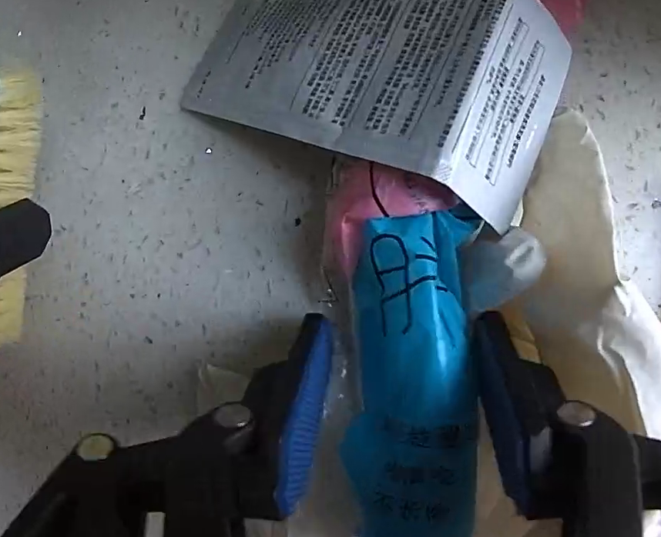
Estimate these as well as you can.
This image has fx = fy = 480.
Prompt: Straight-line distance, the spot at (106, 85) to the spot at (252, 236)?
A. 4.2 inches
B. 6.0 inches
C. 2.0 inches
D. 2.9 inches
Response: D

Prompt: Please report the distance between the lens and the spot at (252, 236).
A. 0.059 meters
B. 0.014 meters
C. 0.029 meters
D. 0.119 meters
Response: D

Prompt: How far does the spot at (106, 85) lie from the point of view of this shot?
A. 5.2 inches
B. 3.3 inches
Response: A

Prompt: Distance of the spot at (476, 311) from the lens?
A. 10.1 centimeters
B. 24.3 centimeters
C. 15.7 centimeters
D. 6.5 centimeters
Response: A

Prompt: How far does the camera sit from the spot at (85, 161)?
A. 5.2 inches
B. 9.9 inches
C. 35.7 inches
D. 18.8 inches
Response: A

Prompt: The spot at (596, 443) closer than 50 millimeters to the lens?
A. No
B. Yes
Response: A

